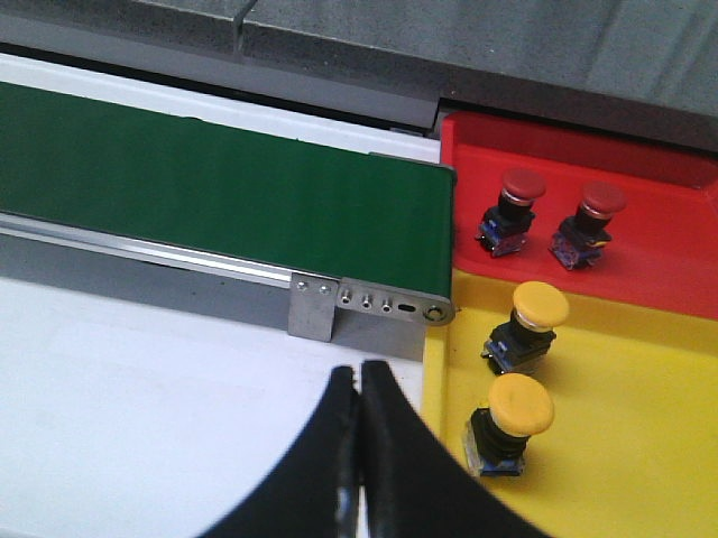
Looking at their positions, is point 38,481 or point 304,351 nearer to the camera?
point 38,481

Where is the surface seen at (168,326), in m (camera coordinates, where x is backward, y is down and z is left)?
(-0.413, 0.053, 0.139)

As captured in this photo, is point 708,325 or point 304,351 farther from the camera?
point 708,325

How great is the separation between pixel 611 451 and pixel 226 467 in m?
0.260

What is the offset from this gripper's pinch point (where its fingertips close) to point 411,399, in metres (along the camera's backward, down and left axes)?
(-0.280, 0.071, -0.037)

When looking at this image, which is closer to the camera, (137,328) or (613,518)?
(613,518)

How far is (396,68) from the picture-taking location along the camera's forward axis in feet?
1.893

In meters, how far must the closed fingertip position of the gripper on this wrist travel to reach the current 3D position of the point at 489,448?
0.253

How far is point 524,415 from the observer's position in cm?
31.3

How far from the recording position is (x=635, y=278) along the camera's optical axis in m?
0.508

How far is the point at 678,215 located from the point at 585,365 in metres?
0.259

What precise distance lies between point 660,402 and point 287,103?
1.560ft

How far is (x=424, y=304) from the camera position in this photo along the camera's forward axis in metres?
0.374

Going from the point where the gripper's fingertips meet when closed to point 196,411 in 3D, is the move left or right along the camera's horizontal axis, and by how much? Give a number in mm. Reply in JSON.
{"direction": "left", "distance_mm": 108}

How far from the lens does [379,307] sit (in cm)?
38.0

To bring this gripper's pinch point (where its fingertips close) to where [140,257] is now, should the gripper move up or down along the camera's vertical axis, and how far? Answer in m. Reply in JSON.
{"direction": "up", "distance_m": 0.031}

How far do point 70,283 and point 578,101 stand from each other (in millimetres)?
503

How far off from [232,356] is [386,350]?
11.5 cm

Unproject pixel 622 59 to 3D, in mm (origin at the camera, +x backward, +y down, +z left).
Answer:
(-627, -221, -300)

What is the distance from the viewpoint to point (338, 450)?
8.0 centimetres

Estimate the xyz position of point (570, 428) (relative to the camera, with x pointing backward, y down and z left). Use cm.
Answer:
(-39.3, 12.2, -15.2)

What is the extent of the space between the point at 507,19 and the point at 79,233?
544 mm

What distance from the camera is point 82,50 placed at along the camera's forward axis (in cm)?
63.5

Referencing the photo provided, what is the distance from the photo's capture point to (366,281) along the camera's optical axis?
37.4 cm

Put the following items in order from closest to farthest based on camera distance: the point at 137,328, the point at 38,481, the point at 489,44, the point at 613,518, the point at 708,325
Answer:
1. the point at 38,481
2. the point at 613,518
3. the point at 137,328
4. the point at 708,325
5. the point at 489,44

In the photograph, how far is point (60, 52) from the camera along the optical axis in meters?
0.641

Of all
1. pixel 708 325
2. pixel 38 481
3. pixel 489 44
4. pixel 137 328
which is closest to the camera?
pixel 38 481
